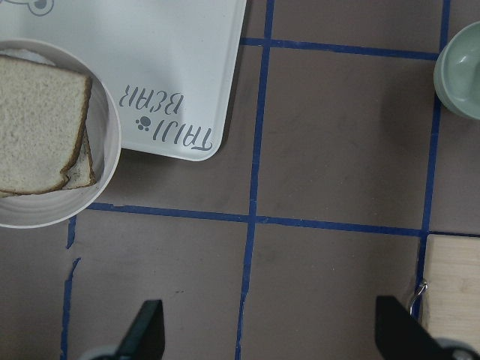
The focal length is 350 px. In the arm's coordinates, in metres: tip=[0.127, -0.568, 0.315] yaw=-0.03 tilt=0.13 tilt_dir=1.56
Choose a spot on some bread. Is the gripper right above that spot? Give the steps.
Bread: at (43, 97)
Where the gripper would land: (252, 227)
Error right in the image ≈ -0.204 m
Error up in the image ≈ 0.147 m
Image right, in the arm's axes = (cos(yaw), sin(yaw)) = (cos(-0.03), sin(-0.03)) = (1.000, -0.030)
Image up, in the arm's axes = (-sin(yaw), cos(yaw)) = (0.030, 1.000)
Move = error right × image right + error up × image up = -0.204 × (1.000, -0.030) + 0.147 × (0.030, 1.000) = (-0.200, 0.153) m
Goal = tip + move = (0.127, -0.568) + (-0.200, 0.153) = (-0.073, -0.415) m
Distance to move = √((-0.200)² + 0.153²) = 0.252 m
Lined up (within 0.02 m)? 0.252 ≥ 0.02, so no
